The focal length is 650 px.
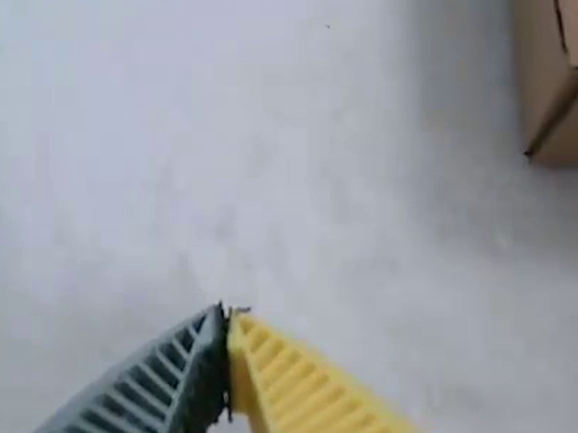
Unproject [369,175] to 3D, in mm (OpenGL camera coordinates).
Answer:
(22, 11, -177)

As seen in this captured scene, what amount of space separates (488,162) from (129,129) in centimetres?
10.1

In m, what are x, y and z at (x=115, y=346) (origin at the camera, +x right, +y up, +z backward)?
(-0.044, -0.033, -0.164)

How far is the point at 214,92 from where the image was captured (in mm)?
190

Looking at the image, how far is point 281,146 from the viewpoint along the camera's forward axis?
0.18m

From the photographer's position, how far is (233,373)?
0.12 m

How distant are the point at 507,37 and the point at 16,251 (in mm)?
152

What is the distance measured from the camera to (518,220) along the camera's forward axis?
6.70 inches

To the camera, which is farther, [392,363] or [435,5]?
[435,5]

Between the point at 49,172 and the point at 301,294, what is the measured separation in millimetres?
81

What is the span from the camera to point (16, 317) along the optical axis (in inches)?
6.62

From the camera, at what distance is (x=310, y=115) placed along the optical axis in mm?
185

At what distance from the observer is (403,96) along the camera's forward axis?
186 mm

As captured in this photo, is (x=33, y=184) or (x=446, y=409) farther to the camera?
(x=33, y=184)

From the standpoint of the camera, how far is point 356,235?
0.17m

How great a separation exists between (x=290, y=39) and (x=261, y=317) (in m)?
0.09

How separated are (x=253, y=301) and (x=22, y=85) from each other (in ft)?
0.33

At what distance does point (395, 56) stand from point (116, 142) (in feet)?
0.28

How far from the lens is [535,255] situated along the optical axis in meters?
0.17

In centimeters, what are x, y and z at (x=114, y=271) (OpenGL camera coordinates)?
(-4.7, -1.5, -17.1)

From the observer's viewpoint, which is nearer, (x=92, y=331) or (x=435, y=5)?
(x=92, y=331)
